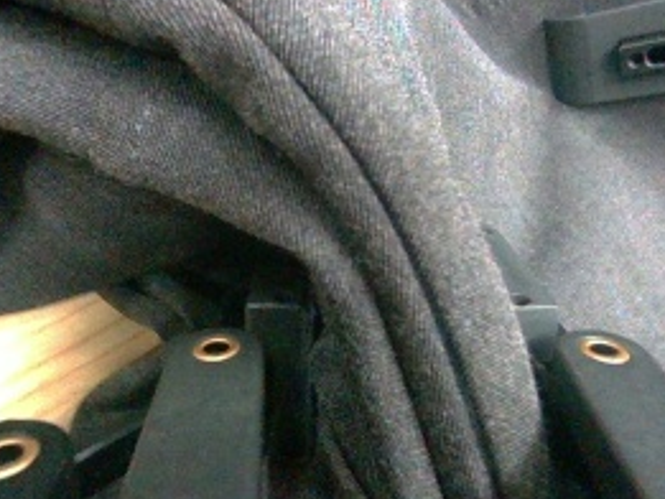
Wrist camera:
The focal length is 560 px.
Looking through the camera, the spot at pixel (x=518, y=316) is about 0.08 metres away.
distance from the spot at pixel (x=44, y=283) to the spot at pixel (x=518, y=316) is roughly 0.07 metres
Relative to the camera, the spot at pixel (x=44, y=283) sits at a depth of 0.09 metres.
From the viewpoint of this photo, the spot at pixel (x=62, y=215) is 0.08 metres away.
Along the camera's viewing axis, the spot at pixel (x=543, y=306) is 0.08 metres out.
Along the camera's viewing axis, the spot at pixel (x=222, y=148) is 0.07 metres out.
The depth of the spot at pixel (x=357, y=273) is 0.07 metres.
